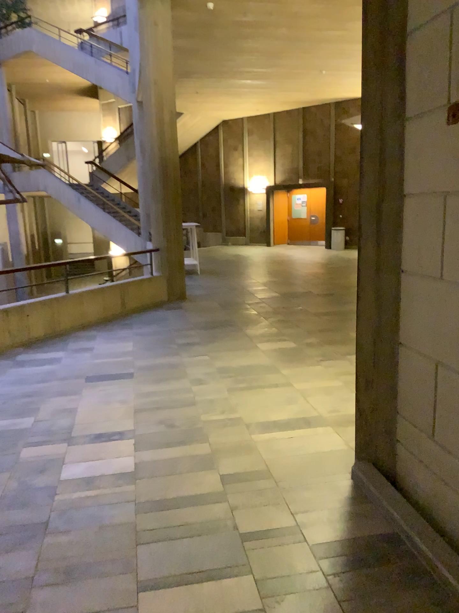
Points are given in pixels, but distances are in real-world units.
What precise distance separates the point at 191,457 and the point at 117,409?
40.8 inches

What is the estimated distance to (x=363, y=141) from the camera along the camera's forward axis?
271 centimetres

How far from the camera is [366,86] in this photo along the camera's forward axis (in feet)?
8.84

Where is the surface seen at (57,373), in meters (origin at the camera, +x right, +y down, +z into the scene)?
(-1.68, 0.72, 4.99)

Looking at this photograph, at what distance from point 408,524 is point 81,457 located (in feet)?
6.65

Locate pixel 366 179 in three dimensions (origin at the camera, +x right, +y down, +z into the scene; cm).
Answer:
(75, -65, 278)

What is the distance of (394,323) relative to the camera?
2840mm

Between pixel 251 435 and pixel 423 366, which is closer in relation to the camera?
pixel 423 366

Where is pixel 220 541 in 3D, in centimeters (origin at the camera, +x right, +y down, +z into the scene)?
(-4, 116, 246)

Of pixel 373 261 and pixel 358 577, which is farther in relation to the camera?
pixel 373 261

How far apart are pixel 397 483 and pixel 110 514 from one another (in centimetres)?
160

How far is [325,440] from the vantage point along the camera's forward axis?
344 cm

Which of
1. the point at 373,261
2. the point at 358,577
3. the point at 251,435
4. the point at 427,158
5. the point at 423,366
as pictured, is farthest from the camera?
the point at 251,435

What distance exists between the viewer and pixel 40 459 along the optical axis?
3.30 metres

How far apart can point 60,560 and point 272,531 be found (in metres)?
1.01

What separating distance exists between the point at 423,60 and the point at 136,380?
349 centimetres

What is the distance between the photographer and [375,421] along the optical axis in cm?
300

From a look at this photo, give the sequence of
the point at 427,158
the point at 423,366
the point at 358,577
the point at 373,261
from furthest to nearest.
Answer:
the point at 373,261 → the point at 423,366 → the point at 427,158 → the point at 358,577

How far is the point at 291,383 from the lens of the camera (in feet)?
14.9

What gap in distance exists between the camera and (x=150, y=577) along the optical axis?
7.34 feet

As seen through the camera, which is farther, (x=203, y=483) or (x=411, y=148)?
(x=203, y=483)

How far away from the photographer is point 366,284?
2916mm

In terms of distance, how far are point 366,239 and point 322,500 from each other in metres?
1.45
